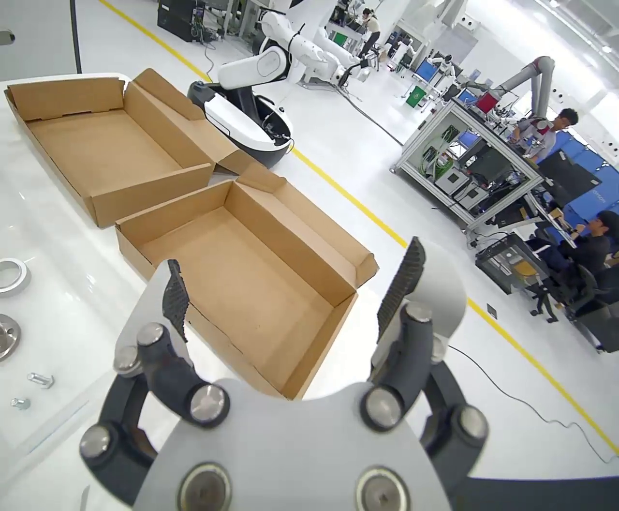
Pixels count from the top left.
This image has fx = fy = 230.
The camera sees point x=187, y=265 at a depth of 38 centimeters.
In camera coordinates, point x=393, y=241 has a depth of 198 centimeters.
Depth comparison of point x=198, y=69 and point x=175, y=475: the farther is point x=198, y=69.
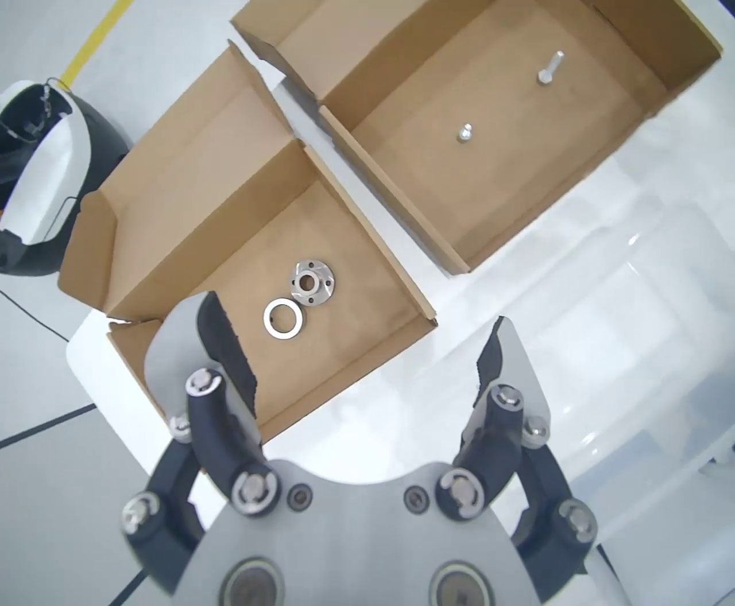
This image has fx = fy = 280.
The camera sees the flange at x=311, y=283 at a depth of 33 centimeters.
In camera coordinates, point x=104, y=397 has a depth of 40 centimeters.
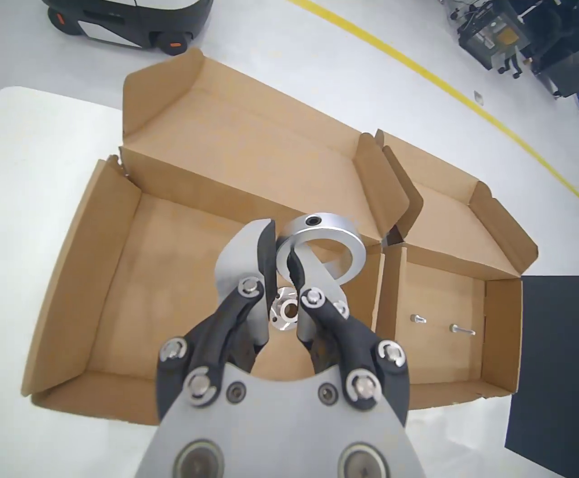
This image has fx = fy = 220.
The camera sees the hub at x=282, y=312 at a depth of 27 centimeters.
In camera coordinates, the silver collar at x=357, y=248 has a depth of 12 centimeters.
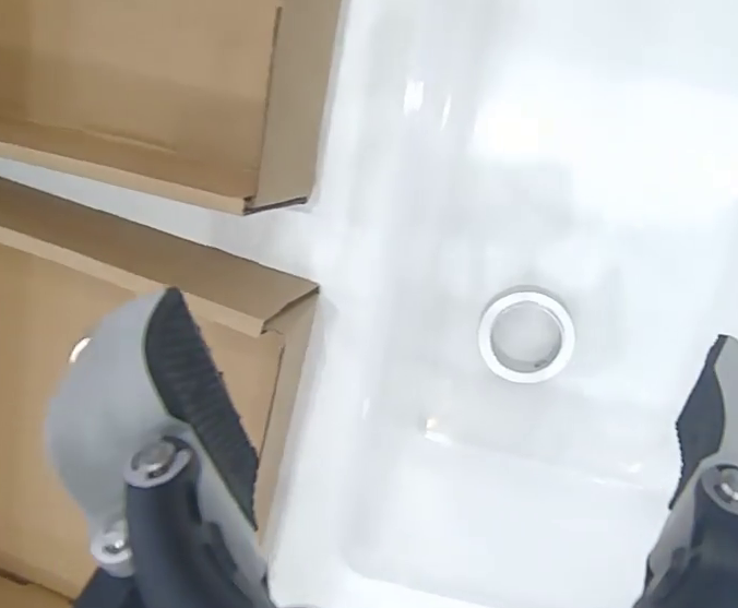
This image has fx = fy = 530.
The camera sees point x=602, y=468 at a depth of 27 centimeters.
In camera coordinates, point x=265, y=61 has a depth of 27 centimeters.
